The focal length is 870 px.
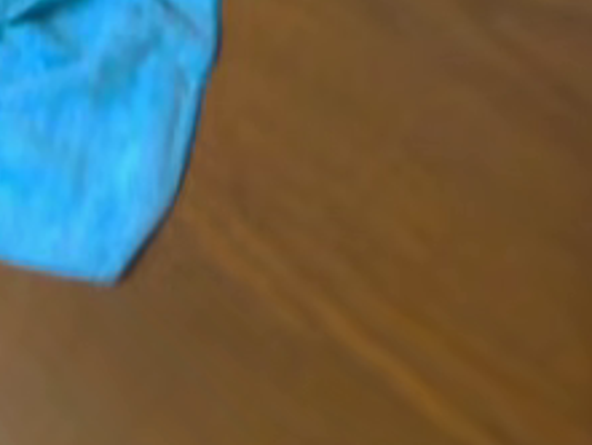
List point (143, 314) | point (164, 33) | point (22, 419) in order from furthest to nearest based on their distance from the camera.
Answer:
point (164, 33), point (143, 314), point (22, 419)

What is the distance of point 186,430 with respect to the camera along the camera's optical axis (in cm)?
49.1

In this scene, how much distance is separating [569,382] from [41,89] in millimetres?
351

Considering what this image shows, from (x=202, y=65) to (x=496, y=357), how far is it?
0.807ft

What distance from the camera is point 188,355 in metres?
0.502

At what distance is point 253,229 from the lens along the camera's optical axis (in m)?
0.531

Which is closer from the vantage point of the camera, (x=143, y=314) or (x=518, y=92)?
(x=143, y=314)

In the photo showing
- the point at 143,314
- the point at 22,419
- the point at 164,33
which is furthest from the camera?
the point at 164,33

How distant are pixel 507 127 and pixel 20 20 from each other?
1.009ft

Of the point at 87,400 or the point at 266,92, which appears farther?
the point at 266,92

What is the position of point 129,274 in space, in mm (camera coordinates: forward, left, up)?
(507, 98, -31)

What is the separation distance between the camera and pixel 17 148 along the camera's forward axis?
1.640 feet

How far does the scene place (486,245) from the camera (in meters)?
0.560

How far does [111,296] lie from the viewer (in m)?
0.501

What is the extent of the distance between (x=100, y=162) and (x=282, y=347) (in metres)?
0.153

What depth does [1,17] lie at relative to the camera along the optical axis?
1.654ft

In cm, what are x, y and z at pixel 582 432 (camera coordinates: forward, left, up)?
(54.1, -15.6, -12.0)

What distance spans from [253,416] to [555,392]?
175 millimetres

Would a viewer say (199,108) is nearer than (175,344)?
No

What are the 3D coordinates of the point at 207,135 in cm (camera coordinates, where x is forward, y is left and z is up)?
(54.1, 5.6, 5.4)

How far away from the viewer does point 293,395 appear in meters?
0.510

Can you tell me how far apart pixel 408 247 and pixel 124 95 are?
193 mm

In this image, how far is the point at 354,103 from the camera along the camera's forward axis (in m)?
0.567
